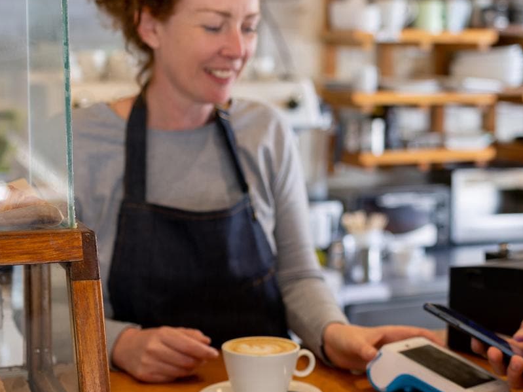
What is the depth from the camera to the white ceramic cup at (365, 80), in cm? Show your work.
Edges: (366, 64), (366, 93)
Physical size parallel to the image plane ≈ 12.0 cm
Apparent size = 93 − 64 = 29 px
Focal length ≈ 1070 px
Distance = focal length × physical size / apparent size = 1070 × 12.0 / 29 = 442.8 cm
